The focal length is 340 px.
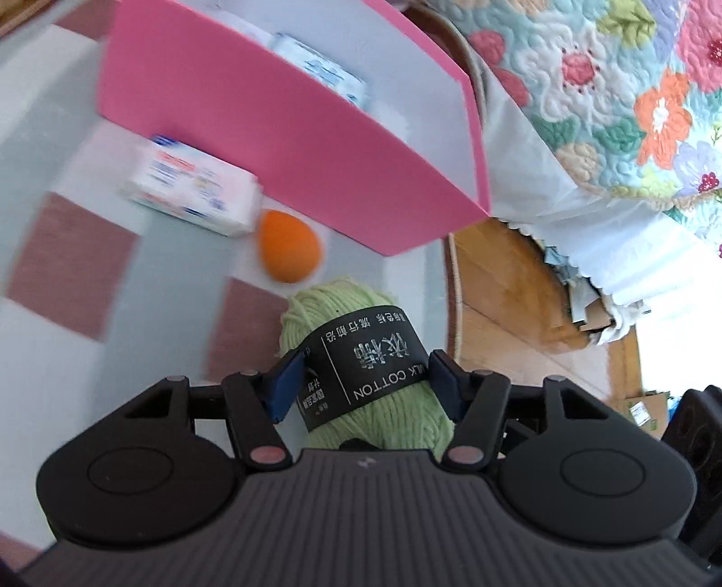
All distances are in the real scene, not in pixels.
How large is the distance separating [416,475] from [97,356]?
0.553 feet

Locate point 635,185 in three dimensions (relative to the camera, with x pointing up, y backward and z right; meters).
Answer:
(0.131, -0.342, 0.376)

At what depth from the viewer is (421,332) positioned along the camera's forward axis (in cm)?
32.2

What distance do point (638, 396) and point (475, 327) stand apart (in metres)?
1.950

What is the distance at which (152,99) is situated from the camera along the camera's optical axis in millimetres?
155

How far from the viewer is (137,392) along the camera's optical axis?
5.60 inches

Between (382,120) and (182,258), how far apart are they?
249 millimetres

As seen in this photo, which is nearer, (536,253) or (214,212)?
(214,212)

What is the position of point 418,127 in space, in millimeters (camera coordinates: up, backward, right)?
(178, -361, 64)

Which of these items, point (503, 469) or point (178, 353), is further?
point (178, 353)

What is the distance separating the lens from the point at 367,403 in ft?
0.409

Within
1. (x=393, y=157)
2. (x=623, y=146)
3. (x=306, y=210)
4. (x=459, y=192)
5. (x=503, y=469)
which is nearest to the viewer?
(x=503, y=469)

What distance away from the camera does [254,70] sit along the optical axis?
14.3cm

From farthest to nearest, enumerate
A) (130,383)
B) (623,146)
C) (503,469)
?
(623,146) → (130,383) → (503,469)

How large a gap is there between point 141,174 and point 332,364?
15.4 centimetres

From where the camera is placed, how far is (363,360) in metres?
0.131

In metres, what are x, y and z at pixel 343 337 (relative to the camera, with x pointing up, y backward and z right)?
(-0.023, -0.135, -0.008)

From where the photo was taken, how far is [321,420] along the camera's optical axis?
0.128m

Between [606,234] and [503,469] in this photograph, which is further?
[606,234]

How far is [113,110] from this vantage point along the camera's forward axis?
0.158 metres

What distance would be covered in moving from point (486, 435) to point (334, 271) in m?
0.212

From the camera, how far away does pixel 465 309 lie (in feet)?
1.311

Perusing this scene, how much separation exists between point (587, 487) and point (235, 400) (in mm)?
86
